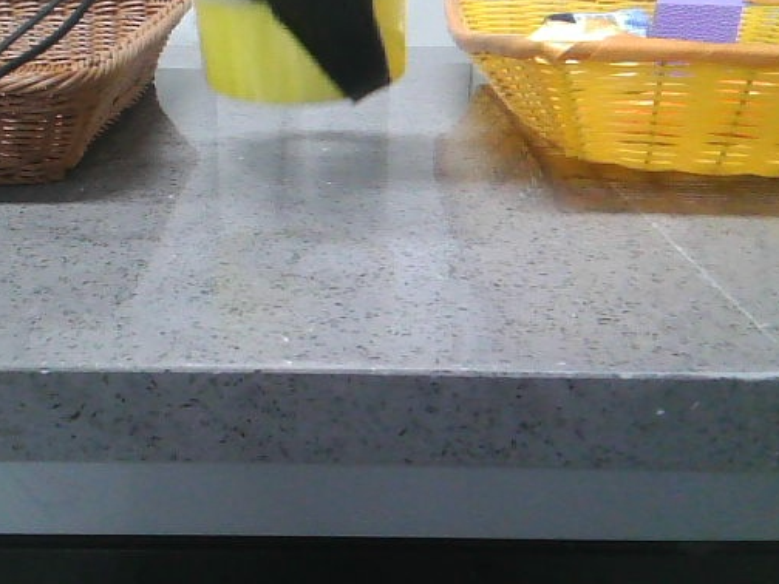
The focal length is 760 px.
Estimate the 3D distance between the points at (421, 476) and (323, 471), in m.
0.037
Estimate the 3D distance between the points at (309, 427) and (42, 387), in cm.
9.1
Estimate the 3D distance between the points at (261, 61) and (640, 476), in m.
0.246
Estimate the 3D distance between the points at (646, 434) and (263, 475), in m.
0.138
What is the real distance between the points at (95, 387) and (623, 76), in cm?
25.9
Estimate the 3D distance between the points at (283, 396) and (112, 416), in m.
0.059
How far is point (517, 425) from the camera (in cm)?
25.6
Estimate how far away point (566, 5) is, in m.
0.680
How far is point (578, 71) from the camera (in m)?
0.339
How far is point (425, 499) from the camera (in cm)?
29.5
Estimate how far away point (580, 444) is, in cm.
25.9
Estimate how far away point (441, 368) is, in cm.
25.0
